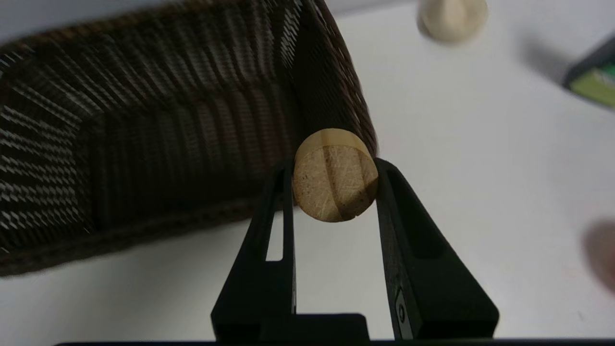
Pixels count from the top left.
Operator: The brown basket near (x=144, y=120) is how far from the camera?
Robot: 0.348 m
Operator: Tell me the distance between the camera and point (x=456, y=242).
Robot: 0.318 m
Operator: I need to know if point (x=34, y=218) is closer than 0.15 m to the camera. (Y/N)
Robot: N
Operator: How far is point (x=575, y=302) from where the picture was taken?
Robot: 0.303 m
Operator: Check whether the distance from the camera to point (x=67, y=221) exceeds 0.6 m. (Y/N)
Robot: N
Operator: How far does point (x=435, y=176) lie from the point of view of this shot?
Robot: 0.335 m
Operator: In this image, is point (x=26, y=179) over 0.2 m away from the camera? (Y/N)
Robot: Y
